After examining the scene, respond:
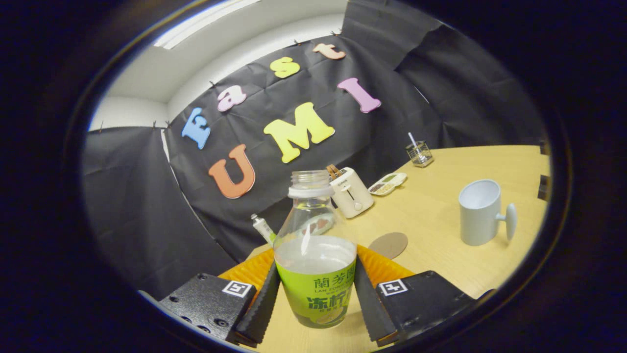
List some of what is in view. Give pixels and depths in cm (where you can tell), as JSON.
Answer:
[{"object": "small tube", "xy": [263, 227], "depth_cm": 63.6}, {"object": "wire-mesh holder", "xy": [420, 153]}, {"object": "white mug", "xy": [481, 212]}, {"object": "white toaster", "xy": [350, 192], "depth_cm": 55.3}, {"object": "wooden table", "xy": [441, 245], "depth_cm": 20.8}, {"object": "round brown coaster", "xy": [388, 244], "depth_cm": 32.4}]

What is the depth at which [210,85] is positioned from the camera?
83.9 cm

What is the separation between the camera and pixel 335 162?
0.861 meters

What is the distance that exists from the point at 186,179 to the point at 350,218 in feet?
3.615

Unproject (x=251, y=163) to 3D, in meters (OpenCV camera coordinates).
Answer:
(-0.399, -0.115, 0.887)

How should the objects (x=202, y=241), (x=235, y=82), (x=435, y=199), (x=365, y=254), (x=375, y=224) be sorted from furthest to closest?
(x=235, y=82) > (x=202, y=241) > (x=375, y=224) > (x=435, y=199) > (x=365, y=254)

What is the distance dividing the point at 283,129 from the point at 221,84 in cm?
78.8

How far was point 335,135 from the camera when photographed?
0.858 m

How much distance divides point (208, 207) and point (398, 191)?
109.3 cm

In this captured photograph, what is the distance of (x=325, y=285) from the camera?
8.2 cm

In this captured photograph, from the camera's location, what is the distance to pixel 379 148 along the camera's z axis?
2.768ft

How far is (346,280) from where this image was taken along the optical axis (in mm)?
89

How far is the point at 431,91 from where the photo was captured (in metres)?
0.659

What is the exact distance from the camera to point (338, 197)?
0.568 m

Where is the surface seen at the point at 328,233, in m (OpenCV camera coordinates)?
(0.007, 0.041, 0.099)

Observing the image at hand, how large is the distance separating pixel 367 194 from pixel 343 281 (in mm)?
498

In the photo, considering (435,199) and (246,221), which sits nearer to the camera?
(435,199)

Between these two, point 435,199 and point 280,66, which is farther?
point 280,66
